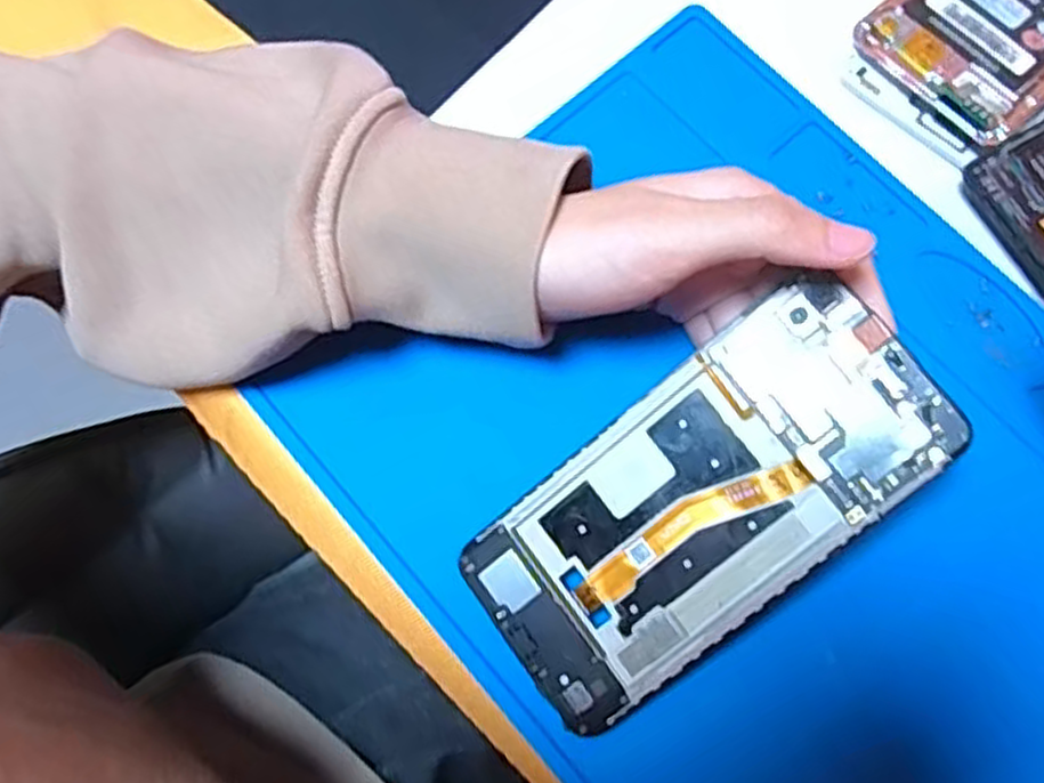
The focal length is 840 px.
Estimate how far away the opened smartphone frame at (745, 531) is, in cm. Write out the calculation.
Opposite edges: (506, 644), (901, 340)
Actual size ≈ 15.1 cm
Apparent size = √((901 - 506)² + (644 - 340)²) = 498 px
Distance = focal length × actual size / apparent size = 840 × 15.1 / 498 = 25.5 cm
